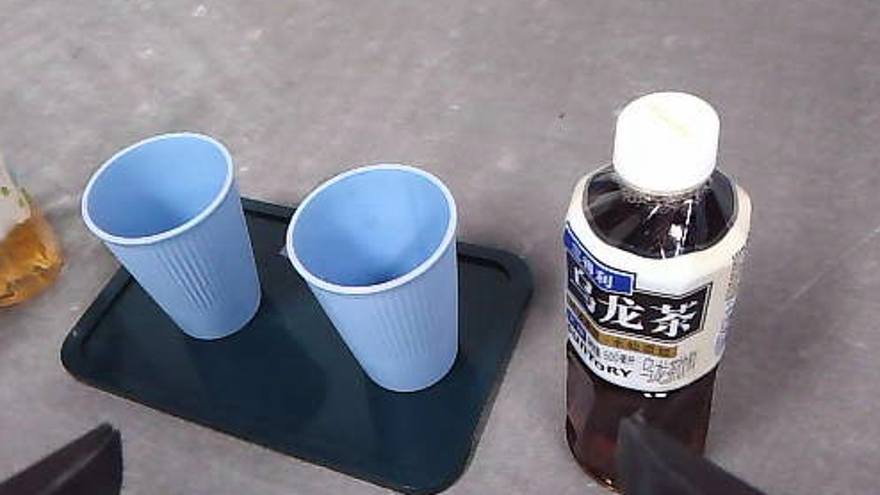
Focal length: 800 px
Which horizontal and vertical shift centers the end effector on the white cap at <668, 129>? No need to be exact.
Centering the claw on the white cap at <668, 129> means moving it 0.09m right and 0.02m up.
does the tool need to go right to center on the dark tea bottle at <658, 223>
Yes
Is the gripper going to be short of the white cap at <668, 129> even after moving 0.08m in the direction it points?
Yes
Quick check: fingertips to the dark tea bottle, along the approach axis, how far? No need to be exact.
In the pointing direction, the distance still to close between the jaws and the dark tea bottle is 0.14m.
